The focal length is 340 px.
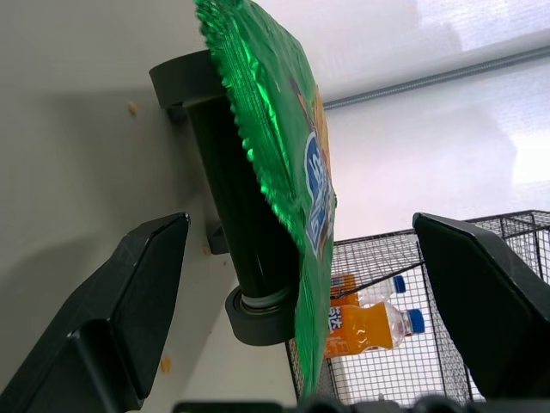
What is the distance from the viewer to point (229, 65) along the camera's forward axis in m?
0.08

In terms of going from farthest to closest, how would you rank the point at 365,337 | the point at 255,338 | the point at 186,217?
the point at 365,337
the point at 255,338
the point at 186,217

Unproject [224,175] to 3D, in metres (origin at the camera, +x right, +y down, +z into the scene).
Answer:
(-0.021, -0.013, 0.143)

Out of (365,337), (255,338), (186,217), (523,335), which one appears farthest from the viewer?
(365,337)

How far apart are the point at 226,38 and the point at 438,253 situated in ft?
0.26

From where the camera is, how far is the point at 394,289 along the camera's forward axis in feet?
1.62

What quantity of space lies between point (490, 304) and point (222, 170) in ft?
0.34

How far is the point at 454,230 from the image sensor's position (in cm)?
8.7

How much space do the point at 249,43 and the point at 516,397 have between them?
9.5 centimetres

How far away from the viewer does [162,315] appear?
3.24 inches

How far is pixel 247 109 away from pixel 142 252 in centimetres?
4.1

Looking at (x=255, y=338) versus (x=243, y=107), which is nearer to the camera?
(x=243, y=107)

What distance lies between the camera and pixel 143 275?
72 mm

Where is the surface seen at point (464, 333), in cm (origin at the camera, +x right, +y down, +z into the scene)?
(4.6, 3.0, 8.1)

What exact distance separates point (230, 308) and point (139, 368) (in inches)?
3.61

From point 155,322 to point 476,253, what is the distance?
7.5cm

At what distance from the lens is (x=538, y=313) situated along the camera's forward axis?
0.06m

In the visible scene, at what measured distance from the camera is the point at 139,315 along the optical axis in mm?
70

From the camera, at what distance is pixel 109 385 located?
63 mm

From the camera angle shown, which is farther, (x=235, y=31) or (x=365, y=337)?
(x=365, y=337)

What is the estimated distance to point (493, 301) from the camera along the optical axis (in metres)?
0.07

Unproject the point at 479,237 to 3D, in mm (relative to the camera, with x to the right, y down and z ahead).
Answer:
(48, 7, 79)
